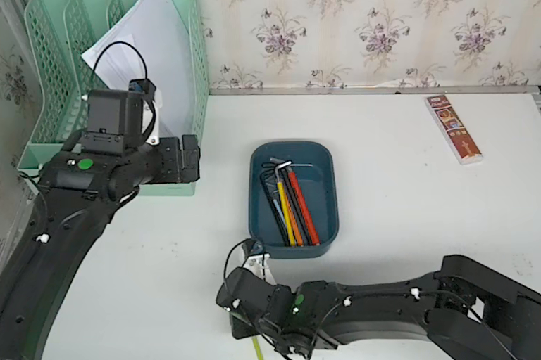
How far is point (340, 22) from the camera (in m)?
1.149
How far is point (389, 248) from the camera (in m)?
0.981
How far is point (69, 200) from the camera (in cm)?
51.4
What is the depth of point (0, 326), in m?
0.424
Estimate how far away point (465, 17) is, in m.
1.138
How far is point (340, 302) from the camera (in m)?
0.617
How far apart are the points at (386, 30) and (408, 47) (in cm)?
7.3
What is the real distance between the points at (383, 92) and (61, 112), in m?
0.749
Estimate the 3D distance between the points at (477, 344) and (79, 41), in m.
0.926
